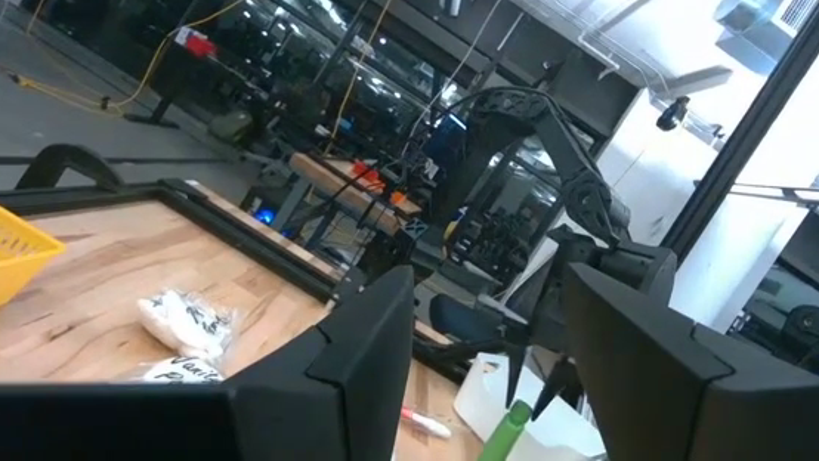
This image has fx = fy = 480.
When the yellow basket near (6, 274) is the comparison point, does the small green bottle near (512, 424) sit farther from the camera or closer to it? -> farther
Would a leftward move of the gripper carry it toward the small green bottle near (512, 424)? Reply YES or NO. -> NO
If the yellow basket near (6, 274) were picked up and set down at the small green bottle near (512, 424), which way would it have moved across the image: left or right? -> right
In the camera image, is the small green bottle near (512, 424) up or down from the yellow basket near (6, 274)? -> down
